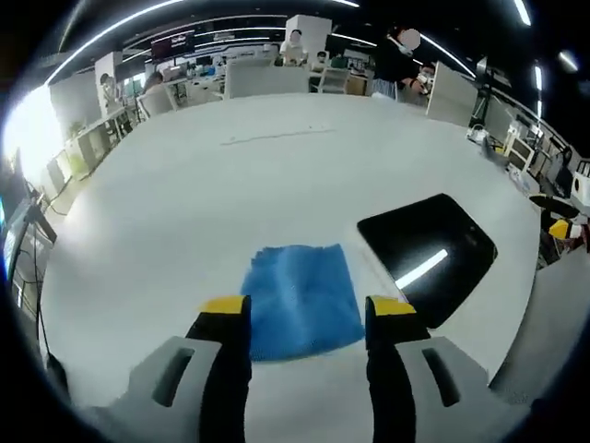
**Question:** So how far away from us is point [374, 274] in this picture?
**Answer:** 0.187 m

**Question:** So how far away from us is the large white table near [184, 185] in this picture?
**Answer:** 0.293 m

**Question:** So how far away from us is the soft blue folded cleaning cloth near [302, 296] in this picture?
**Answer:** 0.156 m

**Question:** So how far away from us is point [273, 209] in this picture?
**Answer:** 0.251 m

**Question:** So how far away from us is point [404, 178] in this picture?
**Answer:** 0.329 m

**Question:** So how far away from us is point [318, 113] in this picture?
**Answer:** 0.599 m

